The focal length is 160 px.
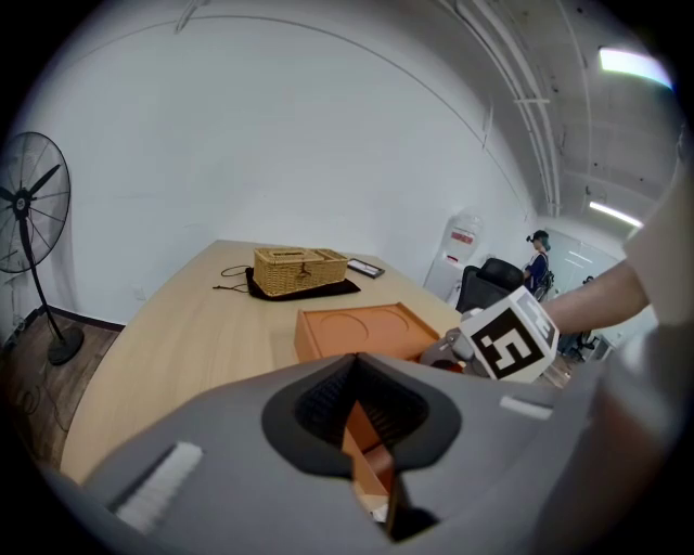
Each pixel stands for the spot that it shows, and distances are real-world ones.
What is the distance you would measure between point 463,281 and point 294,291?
1147 millimetres

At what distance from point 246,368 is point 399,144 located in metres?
1.27

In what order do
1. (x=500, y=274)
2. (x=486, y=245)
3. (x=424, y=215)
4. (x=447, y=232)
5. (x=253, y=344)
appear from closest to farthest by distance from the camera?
(x=253, y=344)
(x=500, y=274)
(x=424, y=215)
(x=447, y=232)
(x=486, y=245)

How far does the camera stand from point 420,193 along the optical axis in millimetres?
1060

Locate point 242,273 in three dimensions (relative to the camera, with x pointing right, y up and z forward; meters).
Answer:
(-0.351, 0.006, 0.481)

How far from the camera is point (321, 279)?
19.90 inches

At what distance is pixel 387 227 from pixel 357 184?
356mm

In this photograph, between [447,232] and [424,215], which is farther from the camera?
[447,232]

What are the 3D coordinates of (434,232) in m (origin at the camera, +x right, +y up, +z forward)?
(0.727, 0.370, 1.277)

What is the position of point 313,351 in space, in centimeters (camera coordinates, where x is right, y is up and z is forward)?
(-4.6, -10.0, 20.0)

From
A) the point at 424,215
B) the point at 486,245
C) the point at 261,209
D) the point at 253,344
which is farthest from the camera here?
the point at 486,245

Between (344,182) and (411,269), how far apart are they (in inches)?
35.12

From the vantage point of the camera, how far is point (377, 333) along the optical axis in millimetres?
276

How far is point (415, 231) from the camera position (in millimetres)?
1194

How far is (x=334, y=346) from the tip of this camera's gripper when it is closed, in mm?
130

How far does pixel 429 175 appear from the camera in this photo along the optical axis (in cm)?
102.6

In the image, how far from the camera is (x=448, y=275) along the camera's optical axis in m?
1.31

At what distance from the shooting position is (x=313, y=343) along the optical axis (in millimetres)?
211

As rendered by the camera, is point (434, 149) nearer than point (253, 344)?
No

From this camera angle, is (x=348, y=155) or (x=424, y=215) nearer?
(x=348, y=155)

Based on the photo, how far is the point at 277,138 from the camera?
0.62 m

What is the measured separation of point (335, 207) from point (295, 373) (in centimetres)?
92.8

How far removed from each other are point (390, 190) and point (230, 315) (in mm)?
1065

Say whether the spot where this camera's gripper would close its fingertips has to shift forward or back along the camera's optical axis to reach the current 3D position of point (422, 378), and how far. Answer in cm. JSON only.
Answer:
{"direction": "back", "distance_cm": 4.4}

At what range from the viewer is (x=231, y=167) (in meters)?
0.60

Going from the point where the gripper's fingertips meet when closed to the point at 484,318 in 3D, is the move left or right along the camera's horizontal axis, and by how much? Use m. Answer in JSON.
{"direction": "right", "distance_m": 0.116}

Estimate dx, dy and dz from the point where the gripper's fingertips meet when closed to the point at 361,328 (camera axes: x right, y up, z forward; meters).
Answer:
(0.014, -0.041, 0.168)
